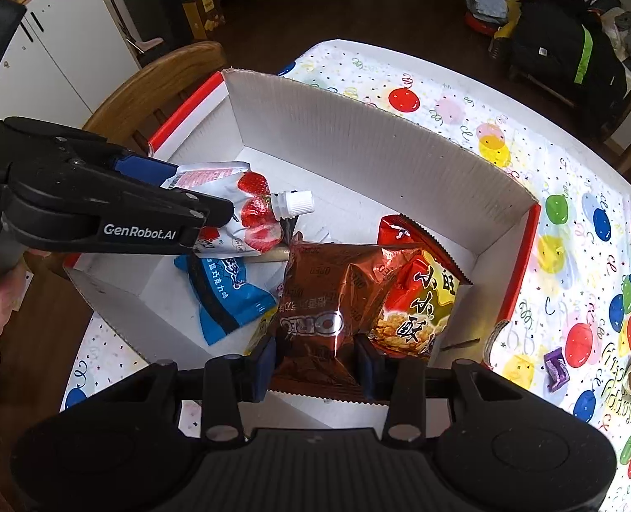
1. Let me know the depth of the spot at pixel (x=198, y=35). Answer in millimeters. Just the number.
1590
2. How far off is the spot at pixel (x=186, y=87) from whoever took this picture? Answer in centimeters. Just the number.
44.6
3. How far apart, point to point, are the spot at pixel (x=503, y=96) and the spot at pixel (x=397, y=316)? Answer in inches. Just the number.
15.5
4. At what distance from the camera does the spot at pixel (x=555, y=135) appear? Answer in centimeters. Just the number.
32.9
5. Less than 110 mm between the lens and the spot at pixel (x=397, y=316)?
no
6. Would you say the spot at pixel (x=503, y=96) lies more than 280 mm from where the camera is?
yes
